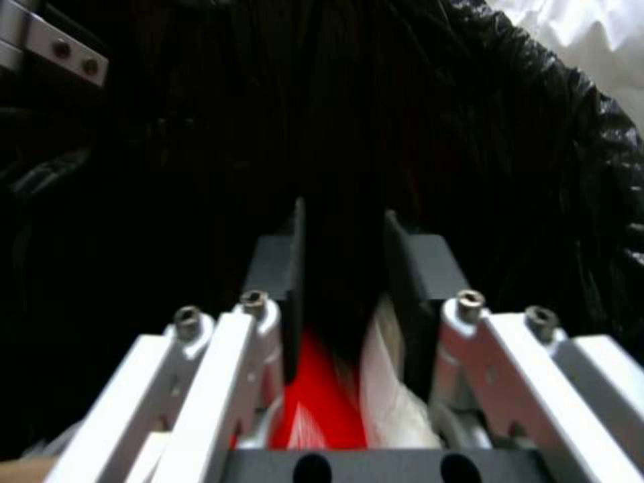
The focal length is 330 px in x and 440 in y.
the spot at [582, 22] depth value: 32.1 centimeters
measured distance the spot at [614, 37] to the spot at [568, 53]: 3.5 centimeters
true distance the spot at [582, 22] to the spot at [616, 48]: 3.6 centimeters
